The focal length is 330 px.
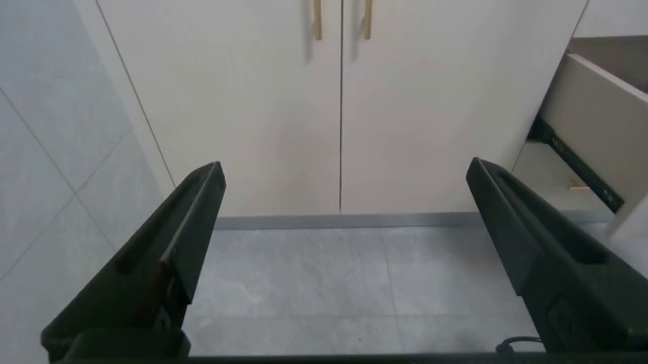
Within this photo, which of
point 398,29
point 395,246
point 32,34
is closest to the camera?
point 32,34

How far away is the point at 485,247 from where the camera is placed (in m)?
0.921

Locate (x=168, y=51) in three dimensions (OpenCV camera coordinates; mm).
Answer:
(-270, -237, 578)

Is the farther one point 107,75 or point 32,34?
point 107,75

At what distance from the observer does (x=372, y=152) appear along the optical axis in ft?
2.424

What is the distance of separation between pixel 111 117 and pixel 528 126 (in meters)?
0.831

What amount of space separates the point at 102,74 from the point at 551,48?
80.4 cm

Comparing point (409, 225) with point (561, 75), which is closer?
point (561, 75)

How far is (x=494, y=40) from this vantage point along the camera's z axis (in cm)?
57.7

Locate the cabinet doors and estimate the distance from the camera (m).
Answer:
(334, 101), 0.653 m

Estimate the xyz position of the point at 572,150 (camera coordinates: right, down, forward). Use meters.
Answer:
(0.466, -0.065, 0.604)

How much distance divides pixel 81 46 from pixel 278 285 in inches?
25.09

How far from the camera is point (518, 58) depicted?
599mm

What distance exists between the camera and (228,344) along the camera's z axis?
72.1cm

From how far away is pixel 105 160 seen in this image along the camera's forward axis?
22.94 inches

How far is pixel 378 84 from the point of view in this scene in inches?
24.79

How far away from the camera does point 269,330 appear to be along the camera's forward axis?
0.749 metres

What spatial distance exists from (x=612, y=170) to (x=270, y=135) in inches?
24.01
